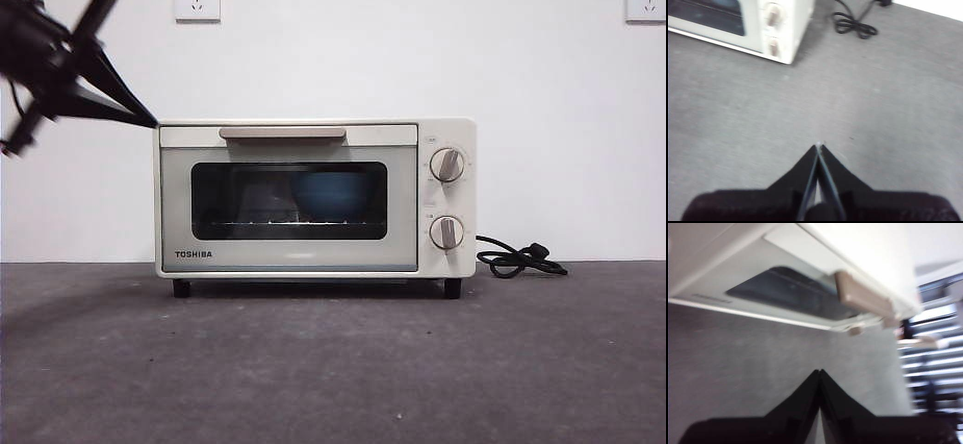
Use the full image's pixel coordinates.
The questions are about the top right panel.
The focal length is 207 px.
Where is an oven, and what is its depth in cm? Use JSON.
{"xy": [793, 27], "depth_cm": 39.1}
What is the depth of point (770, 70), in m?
0.495
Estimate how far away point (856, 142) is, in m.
0.443
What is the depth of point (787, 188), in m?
0.078
